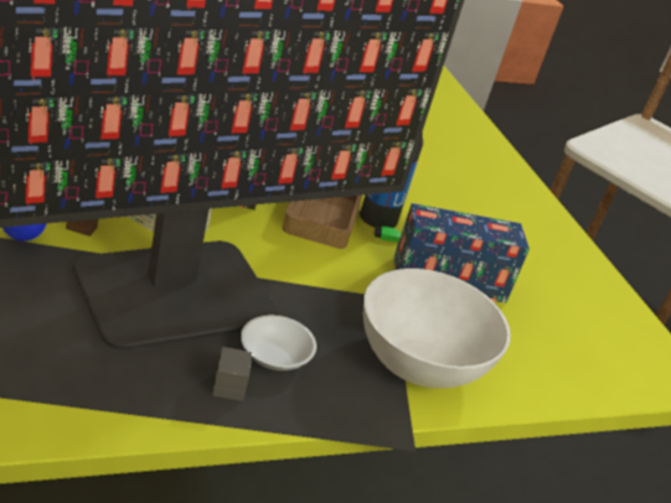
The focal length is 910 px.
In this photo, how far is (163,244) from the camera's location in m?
1.072

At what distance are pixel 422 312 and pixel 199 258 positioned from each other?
29.0 centimetres

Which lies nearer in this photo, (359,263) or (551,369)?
(551,369)

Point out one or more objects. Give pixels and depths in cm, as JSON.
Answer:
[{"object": "block", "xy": [232, 373], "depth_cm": 97.8}, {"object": "monitor", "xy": [177, 99], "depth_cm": 94.8}, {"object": "box", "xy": [464, 248], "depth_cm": 120.9}, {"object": "bowl", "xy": [278, 342], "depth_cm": 108.6}]

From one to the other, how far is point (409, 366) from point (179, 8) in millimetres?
455

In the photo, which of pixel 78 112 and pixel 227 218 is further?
pixel 227 218

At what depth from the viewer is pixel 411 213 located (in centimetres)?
122.7

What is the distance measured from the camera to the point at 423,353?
44.51 inches

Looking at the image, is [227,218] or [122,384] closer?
[122,384]

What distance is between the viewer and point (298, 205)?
4.407 feet

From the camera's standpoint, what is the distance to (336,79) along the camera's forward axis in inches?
40.48

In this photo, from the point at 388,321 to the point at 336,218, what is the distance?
0.805ft

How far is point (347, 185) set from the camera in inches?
44.79

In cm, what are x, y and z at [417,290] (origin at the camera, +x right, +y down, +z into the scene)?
(10.4, 5.0, 115.9)

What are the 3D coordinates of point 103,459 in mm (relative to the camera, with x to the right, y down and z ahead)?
(-229, 205, 901)

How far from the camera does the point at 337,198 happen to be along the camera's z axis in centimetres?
138.2

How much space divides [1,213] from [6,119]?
11.0 cm

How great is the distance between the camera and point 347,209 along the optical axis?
1.363 metres
